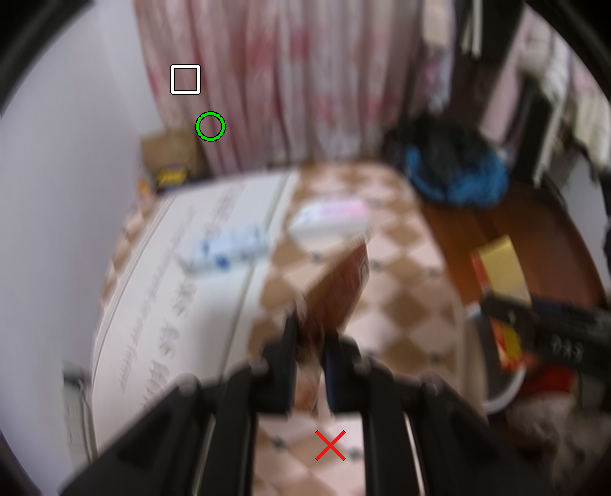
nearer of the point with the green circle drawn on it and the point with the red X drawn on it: The point with the red X drawn on it
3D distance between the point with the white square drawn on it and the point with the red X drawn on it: 931 millimetres
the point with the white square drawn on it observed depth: 507 millimetres
